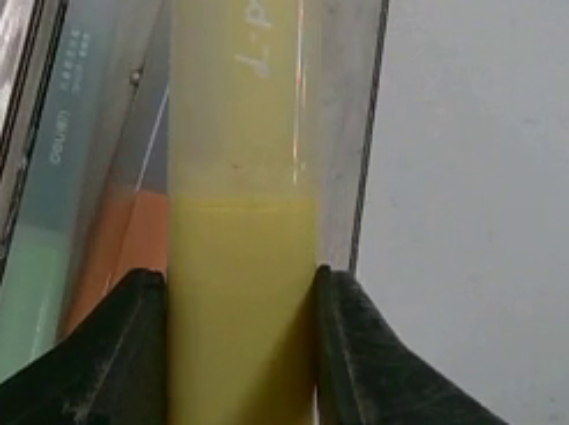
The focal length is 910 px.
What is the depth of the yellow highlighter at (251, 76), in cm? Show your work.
True span ≈ 2.2 cm
Edge pixels: (172, 75), (316, 77)
Apparent span = sqrt((316 - 172)^2 + (77 - 75)^2) = 144 px
Depth = focal length * true span / apparent span = 910 * 2.2 / 144 = 13.9 cm
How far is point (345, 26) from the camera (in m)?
0.237
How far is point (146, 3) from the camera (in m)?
0.256
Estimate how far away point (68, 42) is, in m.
0.227
